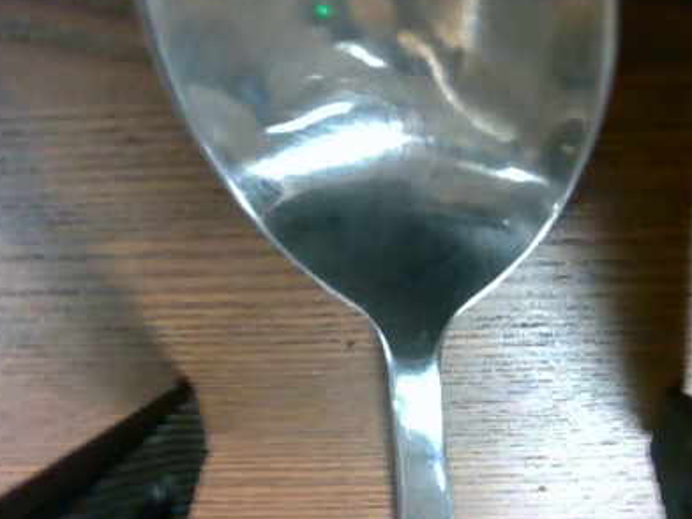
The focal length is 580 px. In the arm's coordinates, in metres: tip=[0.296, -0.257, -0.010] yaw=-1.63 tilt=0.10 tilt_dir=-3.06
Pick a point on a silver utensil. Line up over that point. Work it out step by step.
Silver utensil: pixel (380, 23)
Spot straight below the gripper: (419, 416)
Gap right in the picture: about -0.005 m
Gap up in the picture: about 0.065 m
Picture right, in the arm's axes = (cos(yaw), sin(yaw)) = (cos(-1.63), sin(-1.63)) = (-0.059, -0.998)
Picture up, in the arm's axes = (-sin(yaw), cos(yaw)) = (0.998, -0.059)
Move = gap right * picture right + gap up * picture up = -0.005 * (-0.059, -0.998) + 0.065 * (0.998, -0.059) = (0.065, 0.001) m
New position = tip + move = (0.296, -0.257) + (0.065, 0.001) = (0.361, -0.256) m
Length of the move = sqrt(0.065^2 + 0.001^2) = 0.065 m
Lined up to begin with (within 0.02 m)? 0.065 >= 0.02, so no
